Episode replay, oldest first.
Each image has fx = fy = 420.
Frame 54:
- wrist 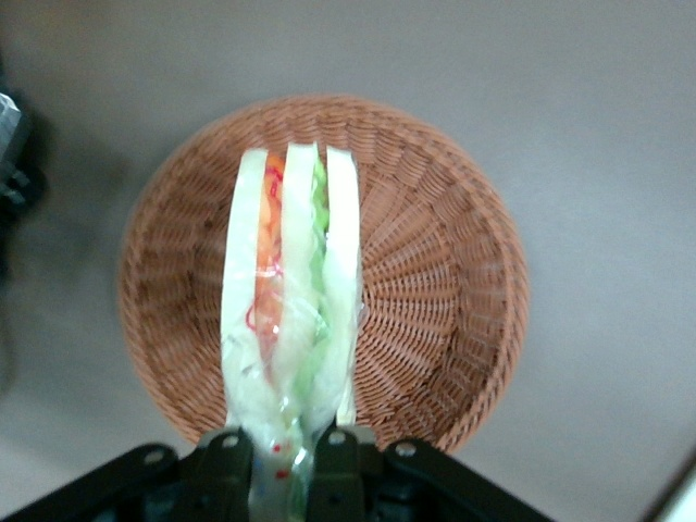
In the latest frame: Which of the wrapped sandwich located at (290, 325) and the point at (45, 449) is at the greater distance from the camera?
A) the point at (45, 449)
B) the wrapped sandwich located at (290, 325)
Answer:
A)
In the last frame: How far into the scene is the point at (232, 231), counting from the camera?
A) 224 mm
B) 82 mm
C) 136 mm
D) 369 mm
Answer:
C)
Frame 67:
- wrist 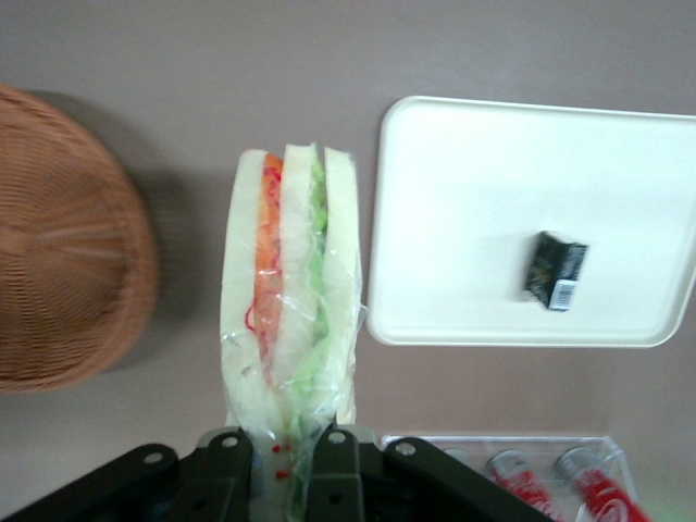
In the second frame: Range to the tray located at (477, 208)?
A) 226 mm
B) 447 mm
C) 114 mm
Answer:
B)
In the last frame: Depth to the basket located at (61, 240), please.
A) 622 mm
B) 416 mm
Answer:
B)
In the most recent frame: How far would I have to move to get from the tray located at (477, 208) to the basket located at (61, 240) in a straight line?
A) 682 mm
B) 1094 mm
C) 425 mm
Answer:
C)
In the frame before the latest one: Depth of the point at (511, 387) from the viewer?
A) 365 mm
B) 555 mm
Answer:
A)
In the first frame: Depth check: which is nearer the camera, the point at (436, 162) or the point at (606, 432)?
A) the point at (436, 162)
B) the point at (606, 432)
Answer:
A)
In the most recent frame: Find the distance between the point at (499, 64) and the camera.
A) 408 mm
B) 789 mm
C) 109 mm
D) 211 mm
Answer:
A)
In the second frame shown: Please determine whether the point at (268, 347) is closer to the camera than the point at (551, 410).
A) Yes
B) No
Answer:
A)
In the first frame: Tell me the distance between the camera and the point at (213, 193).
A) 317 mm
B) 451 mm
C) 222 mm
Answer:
A)
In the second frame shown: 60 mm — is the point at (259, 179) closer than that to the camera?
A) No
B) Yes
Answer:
A)
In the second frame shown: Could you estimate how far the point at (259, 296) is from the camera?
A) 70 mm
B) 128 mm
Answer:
B)
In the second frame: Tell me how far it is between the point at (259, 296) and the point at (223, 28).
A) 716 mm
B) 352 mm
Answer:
B)
